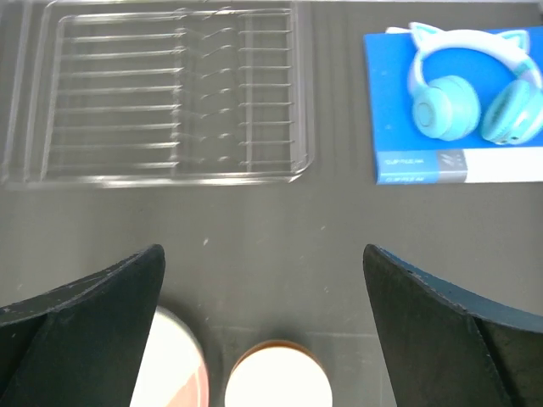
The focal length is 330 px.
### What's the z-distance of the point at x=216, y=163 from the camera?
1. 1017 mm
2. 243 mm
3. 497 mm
3. 497 mm

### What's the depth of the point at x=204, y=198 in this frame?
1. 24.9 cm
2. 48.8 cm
2. 48.8 cm

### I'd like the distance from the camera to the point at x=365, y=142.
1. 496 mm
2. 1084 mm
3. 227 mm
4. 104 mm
1. 496 mm

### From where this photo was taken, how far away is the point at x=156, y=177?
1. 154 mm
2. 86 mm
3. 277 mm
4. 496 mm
4. 496 mm

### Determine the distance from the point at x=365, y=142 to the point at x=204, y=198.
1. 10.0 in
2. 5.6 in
1. 10.0 in

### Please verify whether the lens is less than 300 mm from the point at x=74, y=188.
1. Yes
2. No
2. No

